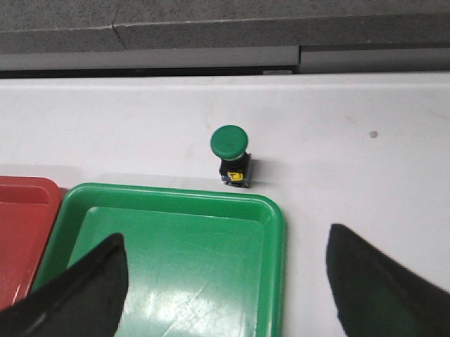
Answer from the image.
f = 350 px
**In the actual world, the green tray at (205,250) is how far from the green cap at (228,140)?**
around 12.2cm

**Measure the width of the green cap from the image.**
around 3.7cm

